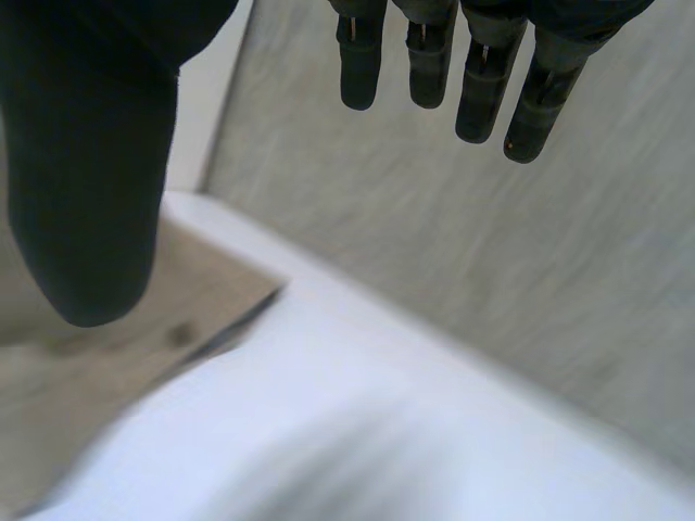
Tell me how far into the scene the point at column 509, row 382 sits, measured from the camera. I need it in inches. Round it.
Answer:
23 inches.
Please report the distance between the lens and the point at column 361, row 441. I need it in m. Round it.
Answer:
0.39 metres.
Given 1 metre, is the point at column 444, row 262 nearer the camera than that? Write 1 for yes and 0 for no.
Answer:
1
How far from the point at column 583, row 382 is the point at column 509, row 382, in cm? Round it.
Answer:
9 centimetres.
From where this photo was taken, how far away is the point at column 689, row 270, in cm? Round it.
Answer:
48 centimetres.
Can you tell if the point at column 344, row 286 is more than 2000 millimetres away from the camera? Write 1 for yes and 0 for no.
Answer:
0
